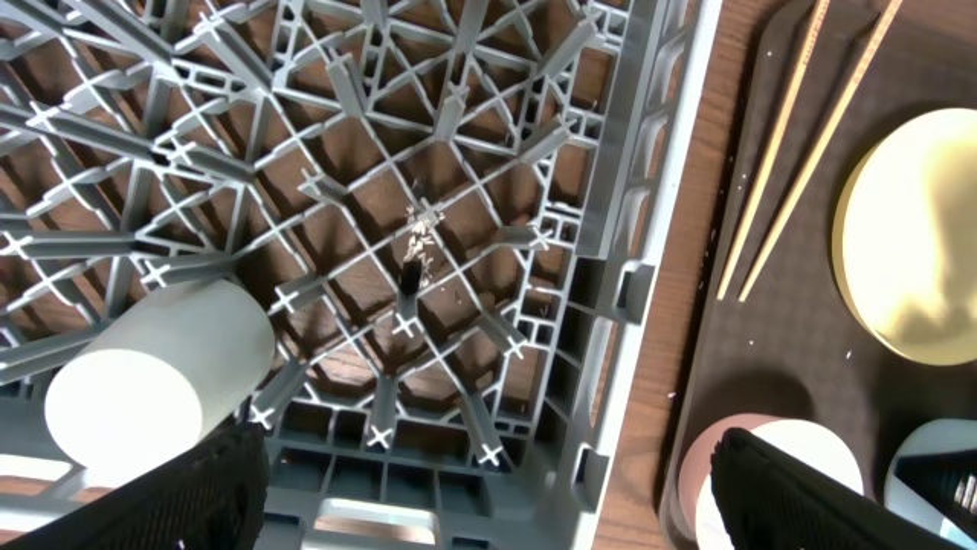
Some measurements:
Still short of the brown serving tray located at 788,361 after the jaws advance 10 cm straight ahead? yep
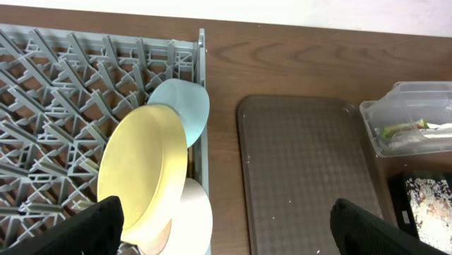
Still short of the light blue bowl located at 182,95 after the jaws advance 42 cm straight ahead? nope
